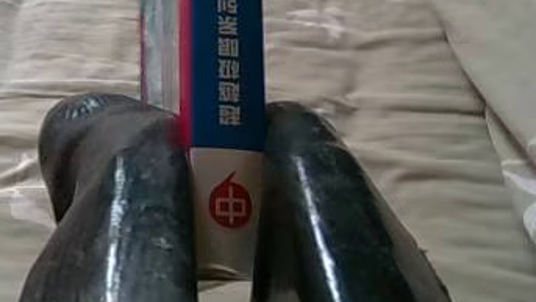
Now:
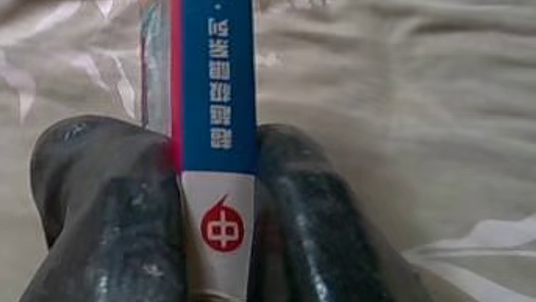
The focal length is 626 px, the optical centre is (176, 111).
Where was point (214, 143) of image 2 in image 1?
moved
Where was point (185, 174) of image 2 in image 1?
moved
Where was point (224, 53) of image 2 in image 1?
moved
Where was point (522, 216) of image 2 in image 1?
out of view
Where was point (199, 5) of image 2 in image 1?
moved
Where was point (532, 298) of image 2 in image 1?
out of view
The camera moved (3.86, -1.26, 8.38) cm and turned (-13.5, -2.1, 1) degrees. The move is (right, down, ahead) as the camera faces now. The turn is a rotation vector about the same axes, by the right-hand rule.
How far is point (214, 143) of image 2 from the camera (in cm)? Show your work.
Match in image 1: it moved, so can't triangulate
Estimated depth ≈ 8.5 cm
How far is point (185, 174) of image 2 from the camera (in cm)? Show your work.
Match in image 1: it moved, so can't triangulate
Estimated depth ≈ 8.3 cm
